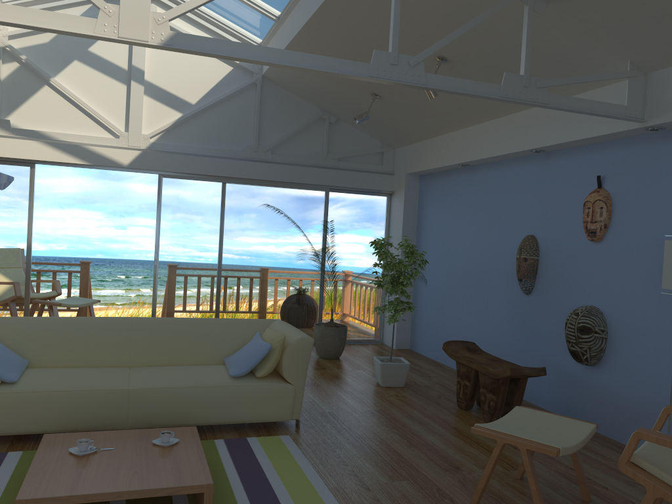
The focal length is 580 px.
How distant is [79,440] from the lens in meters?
2.92

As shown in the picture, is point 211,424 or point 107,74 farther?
point 107,74

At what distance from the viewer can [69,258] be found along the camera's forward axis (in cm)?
1236

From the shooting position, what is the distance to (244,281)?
7.03 metres

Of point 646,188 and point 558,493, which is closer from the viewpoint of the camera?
point 558,493

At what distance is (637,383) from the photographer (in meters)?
4.05

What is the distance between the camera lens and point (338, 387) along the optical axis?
17.3ft

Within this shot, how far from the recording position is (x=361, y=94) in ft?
20.5

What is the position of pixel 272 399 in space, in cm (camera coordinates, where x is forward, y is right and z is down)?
(396, -43, 101)

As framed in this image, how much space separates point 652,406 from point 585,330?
77cm

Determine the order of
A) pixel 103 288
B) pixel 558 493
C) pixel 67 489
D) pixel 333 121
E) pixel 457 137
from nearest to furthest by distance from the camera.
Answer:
pixel 67 489 < pixel 558 493 < pixel 457 137 < pixel 333 121 < pixel 103 288

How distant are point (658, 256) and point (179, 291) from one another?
494cm

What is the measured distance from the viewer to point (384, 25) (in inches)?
183

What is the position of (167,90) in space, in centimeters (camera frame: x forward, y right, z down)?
(668, -193, -186)

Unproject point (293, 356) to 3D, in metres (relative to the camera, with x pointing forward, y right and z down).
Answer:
(4.03, -0.30, 0.72)

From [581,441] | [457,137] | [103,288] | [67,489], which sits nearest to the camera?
[67,489]

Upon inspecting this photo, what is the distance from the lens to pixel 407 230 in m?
7.30

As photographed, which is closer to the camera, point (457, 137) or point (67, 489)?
point (67, 489)

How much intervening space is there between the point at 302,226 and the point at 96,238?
7140mm

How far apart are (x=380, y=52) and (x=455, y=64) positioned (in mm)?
1788

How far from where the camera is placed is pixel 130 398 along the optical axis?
12.0ft

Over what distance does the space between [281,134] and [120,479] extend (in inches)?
203

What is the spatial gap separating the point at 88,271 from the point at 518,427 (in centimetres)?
689
